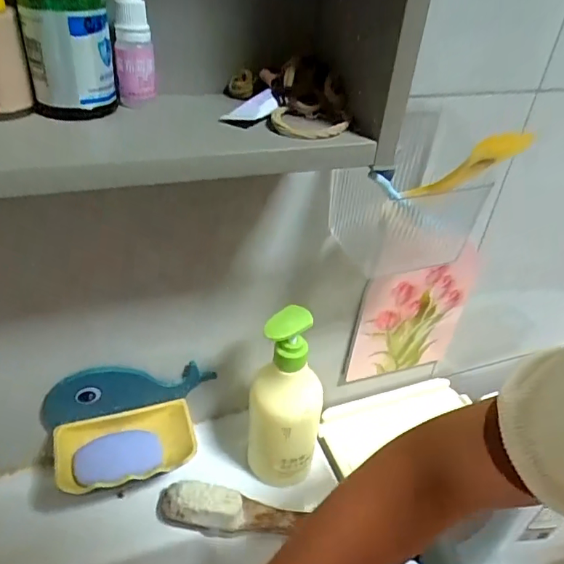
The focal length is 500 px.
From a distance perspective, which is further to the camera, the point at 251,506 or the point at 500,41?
the point at 251,506

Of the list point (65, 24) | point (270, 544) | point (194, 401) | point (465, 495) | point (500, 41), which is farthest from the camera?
point (194, 401)

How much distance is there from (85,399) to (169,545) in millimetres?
164

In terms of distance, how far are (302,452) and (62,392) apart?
0.777ft

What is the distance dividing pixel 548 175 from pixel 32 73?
0.494 metres

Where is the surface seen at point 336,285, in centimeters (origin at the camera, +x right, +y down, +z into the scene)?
(5.7, 0.4, 51.8)

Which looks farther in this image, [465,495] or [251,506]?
[251,506]

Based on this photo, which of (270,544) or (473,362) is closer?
(270,544)

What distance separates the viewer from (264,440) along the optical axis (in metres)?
0.486

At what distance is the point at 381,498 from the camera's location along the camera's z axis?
0.367 meters

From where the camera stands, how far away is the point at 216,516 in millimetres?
473

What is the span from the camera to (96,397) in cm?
47.9

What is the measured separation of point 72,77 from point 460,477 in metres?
0.355

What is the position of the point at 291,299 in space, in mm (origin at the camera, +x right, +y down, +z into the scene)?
(10, 19, 520)

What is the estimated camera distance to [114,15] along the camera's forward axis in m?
0.276

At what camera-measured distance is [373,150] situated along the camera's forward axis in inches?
11.68

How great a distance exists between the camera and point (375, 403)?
2.176 ft

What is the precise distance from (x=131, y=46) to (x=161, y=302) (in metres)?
0.226

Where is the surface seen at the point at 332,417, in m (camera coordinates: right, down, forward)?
(0.065, 0.175, 0.640)

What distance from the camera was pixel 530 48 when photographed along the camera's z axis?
0.425 meters

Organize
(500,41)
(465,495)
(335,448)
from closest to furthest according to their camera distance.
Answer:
(465,495), (500,41), (335,448)

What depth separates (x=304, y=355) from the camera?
0.443 m

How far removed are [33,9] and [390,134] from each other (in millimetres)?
201
